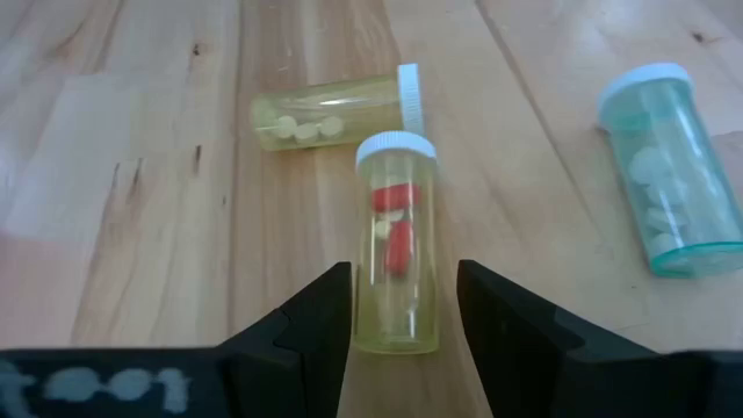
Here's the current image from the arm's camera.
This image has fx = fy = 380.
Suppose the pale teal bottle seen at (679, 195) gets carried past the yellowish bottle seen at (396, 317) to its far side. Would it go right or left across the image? left
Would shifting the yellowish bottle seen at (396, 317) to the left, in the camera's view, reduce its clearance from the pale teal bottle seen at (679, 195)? no
